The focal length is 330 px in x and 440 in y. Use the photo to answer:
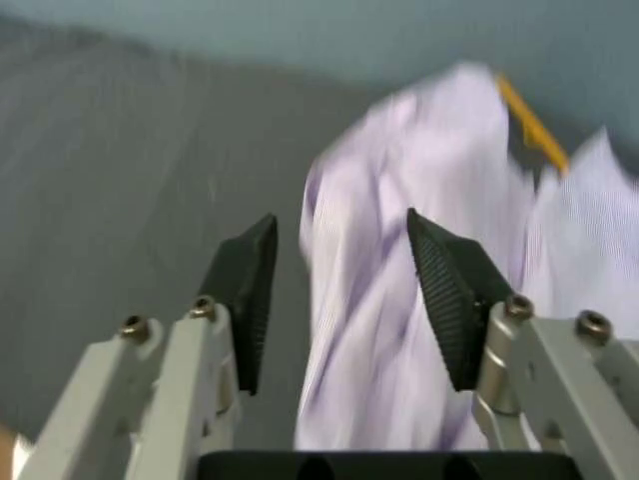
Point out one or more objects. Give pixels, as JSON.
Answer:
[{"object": "shirt", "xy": [384, 265]}, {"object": "hanger", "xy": [529, 124]}]

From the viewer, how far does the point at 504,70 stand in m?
0.528
